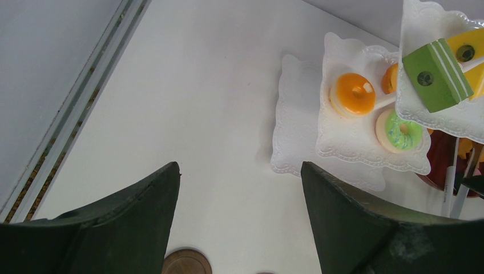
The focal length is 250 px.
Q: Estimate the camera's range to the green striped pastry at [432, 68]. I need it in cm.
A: 23.5 cm
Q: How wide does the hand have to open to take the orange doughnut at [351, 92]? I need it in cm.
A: 6.6 cm
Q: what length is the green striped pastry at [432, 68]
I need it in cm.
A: 6.3 cm
